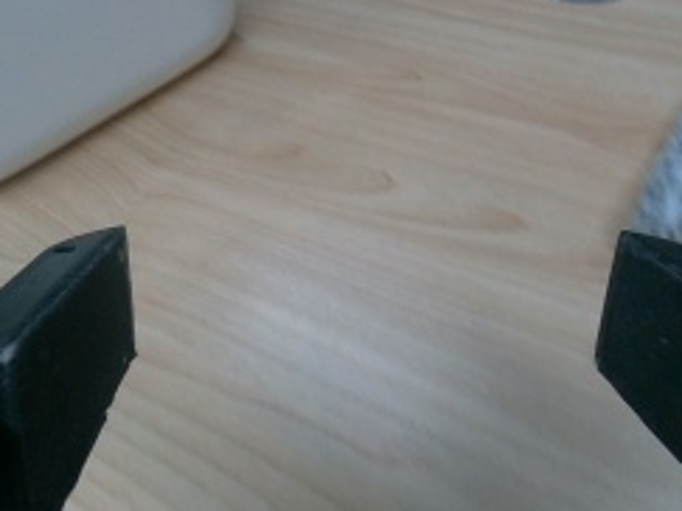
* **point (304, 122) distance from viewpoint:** 26.0 cm
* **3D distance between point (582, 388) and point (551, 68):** 14.9 cm
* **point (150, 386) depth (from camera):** 19.1 cm
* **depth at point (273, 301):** 20.5 cm
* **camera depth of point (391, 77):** 27.3 cm
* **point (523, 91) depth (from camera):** 25.8 cm
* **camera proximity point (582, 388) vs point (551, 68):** point (582, 388)
